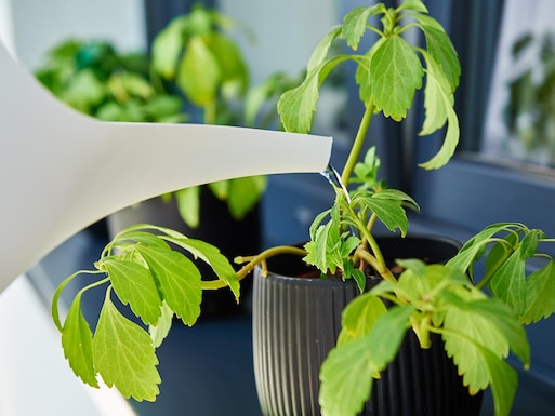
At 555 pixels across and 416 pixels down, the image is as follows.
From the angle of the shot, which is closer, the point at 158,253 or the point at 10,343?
the point at 158,253

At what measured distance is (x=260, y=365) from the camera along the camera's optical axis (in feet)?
1.77

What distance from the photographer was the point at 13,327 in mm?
1140

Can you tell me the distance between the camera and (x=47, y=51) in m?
1.61

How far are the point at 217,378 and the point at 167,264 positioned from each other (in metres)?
0.37

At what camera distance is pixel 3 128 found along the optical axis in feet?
1.29

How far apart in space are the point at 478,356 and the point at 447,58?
0.61 feet

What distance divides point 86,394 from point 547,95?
0.57 meters

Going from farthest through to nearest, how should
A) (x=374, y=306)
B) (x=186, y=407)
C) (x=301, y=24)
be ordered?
(x=301, y=24)
(x=186, y=407)
(x=374, y=306)

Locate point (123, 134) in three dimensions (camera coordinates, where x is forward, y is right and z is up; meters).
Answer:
(0.44, -0.09, 0.04)

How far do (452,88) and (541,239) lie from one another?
11 centimetres

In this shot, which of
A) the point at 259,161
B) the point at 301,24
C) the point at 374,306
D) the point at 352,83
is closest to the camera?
the point at 374,306

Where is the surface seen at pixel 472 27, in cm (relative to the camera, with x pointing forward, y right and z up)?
(89, 22, 21)

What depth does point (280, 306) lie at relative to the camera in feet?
1.66

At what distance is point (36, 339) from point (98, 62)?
540 mm

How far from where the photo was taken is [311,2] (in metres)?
1.26

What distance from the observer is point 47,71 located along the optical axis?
4.50 ft

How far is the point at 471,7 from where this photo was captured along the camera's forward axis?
88 centimetres

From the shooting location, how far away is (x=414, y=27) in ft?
2.94

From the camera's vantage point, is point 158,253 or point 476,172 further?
point 476,172

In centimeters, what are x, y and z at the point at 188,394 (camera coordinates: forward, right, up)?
(75, -9, -18)

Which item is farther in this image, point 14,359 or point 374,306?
point 14,359

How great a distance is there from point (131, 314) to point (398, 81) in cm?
51
